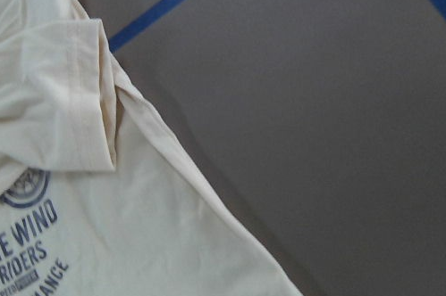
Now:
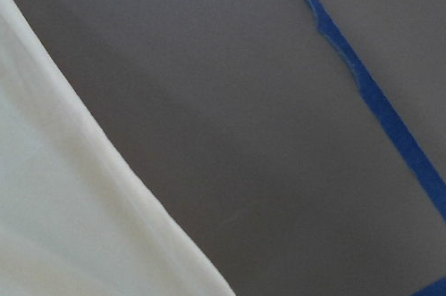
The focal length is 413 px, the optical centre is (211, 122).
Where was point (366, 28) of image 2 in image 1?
out of view
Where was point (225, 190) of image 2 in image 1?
out of view
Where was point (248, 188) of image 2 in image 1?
out of view
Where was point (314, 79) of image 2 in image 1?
out of view
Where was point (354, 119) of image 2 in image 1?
out of view
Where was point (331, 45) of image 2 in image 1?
out of view
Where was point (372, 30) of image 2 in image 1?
out of view
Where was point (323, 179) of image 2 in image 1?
out of view
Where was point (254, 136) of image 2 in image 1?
out of view
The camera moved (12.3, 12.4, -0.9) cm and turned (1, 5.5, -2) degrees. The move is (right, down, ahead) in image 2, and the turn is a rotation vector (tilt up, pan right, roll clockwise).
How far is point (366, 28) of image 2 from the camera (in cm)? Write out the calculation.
Same point in image 1: out of view, so can't triangulate
Estimated depth ≈ 21.6 cm
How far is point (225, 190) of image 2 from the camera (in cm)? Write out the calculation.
Same point in image 1: out of view, so can't triangulate
Estimated depth ≈ 22.0 cm
